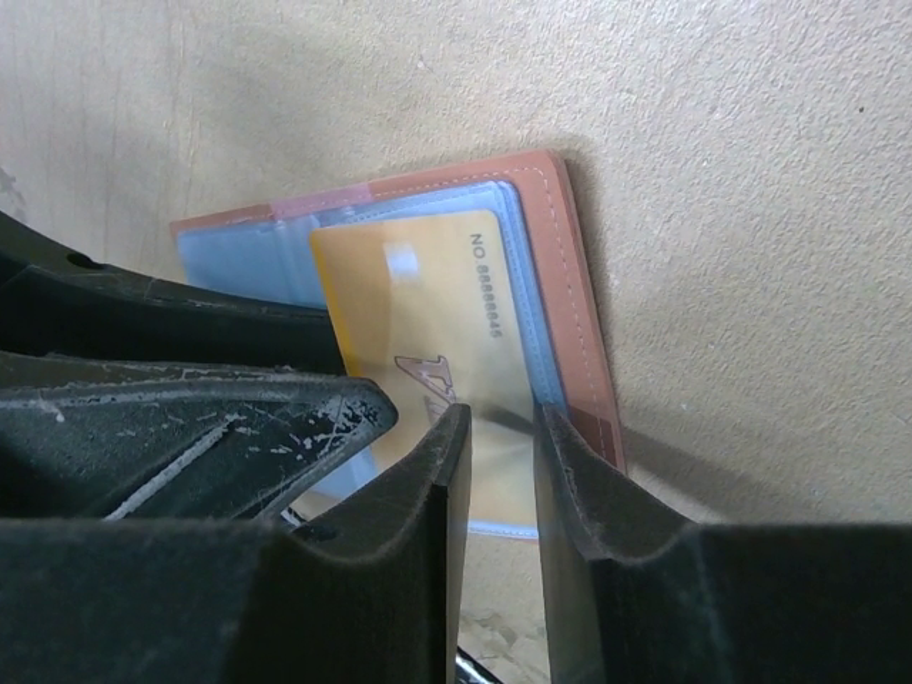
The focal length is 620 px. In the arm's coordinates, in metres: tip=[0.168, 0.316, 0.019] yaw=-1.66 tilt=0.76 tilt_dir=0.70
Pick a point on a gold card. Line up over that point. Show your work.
Gold card: pixel (415, 277)
Where the gripper would land: (510, 409)
Offset right in the image ≈ -0.023 m
Offset up in the image ≈ 0.031 m
Image right, in the arm's axes = (cos(yaw), sin(yaw)) = (cos(-1.66), sin(-1.66)) = (-0.089, -0.996)
Image up, in the arm's axes = (-sin(yaw), cos(yaw)) = (0.996, -0.089)
Move = offset right * image right + offset up * image up = -0.023 * (-0.089, -0.996) + 0.031 * (0.996, -0.089) = (0.033, 0.020) m
Target = tip + move = (0.168, 0.316) + (0.033, 0.020) = (0.201, 0.336) m
Distance to move = sqrt(0.033^2 + 0.020^2) = 0.039 m
Lined up before moving (within 0.02 m)? 0.039 >= 0.02, so no
